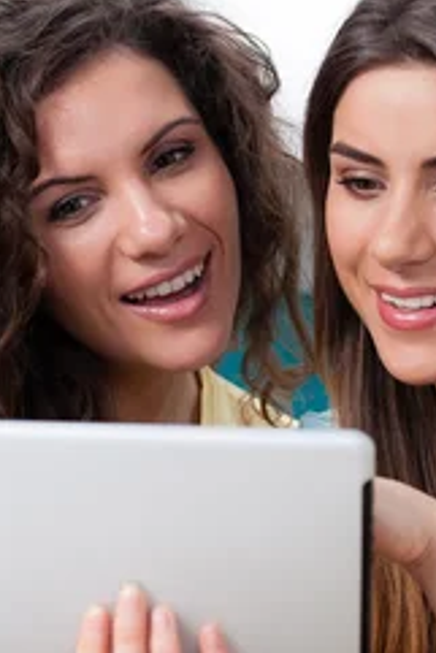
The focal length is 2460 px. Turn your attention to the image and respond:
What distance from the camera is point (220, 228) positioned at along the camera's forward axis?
195 centimetres

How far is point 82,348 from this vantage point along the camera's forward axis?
2022 mm

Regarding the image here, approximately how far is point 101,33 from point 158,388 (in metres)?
0.31

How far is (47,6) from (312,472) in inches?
35.4

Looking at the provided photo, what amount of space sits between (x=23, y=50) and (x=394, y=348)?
0.40 meters

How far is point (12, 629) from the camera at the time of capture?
47.1 inches

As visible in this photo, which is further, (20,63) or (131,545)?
(20,63)

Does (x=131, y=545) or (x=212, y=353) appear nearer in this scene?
(x=131, y=545)

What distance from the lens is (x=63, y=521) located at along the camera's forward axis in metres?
1.16

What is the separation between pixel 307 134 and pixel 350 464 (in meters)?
0.75

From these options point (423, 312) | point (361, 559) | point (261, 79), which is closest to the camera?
point (361, 559)

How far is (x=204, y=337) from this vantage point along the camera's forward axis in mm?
1894

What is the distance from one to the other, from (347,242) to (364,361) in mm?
136

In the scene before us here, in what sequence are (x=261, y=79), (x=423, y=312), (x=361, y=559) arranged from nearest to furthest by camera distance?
(x=361, y=559) < (x=423, y=312) < (x=261, y=79)

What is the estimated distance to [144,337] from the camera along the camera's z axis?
190 centimetres

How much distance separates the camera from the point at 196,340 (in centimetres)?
189

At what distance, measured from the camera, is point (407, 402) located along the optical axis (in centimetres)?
186

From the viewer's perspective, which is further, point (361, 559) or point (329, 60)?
point (329, 60)

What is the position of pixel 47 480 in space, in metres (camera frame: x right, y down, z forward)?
(-0.08, 0.07, 1.16)

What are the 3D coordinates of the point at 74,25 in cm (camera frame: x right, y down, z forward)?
(-11, -24, 194)

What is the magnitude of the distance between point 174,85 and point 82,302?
0.20 metres

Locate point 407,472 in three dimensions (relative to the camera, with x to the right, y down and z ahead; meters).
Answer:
(0.14, 0.11, 1.85)

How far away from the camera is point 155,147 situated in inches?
75.8
